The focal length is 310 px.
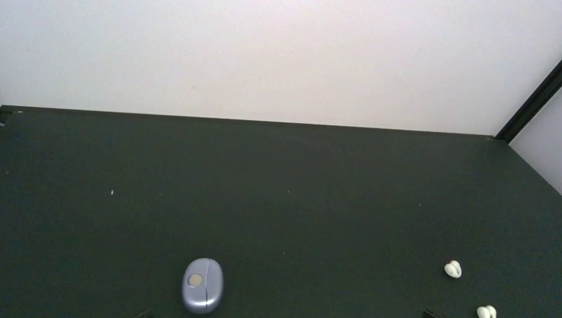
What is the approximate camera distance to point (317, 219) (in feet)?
1.57

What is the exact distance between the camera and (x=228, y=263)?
398 mm

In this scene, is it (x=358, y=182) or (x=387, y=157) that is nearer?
(x=358, y=182)

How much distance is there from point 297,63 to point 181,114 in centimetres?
25.4

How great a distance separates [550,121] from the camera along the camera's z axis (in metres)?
0.75

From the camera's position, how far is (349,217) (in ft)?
1.62

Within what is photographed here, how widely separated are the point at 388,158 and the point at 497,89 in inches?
14.22

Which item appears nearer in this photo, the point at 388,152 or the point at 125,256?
the point at 125,256

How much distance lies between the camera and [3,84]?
20.45 inches

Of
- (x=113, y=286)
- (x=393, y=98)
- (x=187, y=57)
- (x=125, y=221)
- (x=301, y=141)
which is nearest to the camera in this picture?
(x=113, y=286)

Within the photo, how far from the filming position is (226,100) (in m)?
0.62

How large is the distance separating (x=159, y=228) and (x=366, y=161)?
40.3cm

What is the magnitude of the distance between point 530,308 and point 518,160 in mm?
441

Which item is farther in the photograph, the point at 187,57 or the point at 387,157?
the point at 387,157

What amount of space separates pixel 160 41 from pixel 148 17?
1.60 inches

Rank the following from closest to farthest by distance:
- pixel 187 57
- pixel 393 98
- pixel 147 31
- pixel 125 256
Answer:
pixel 125 256
pixel 147 31
pixel 187 57
pixel 393 98

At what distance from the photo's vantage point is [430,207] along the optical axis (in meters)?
0.55

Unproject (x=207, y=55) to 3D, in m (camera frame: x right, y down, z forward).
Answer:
(-0.132, -0.185, 0.546)

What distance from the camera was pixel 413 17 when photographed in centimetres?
56.2

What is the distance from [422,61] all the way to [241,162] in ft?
1.43

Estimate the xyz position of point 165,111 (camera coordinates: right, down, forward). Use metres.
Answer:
(-0.230, -0.095, 0.609)

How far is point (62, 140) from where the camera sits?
1.629ft

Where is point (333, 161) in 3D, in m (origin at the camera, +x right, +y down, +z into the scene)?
(0.104, 0.004, 0.595)
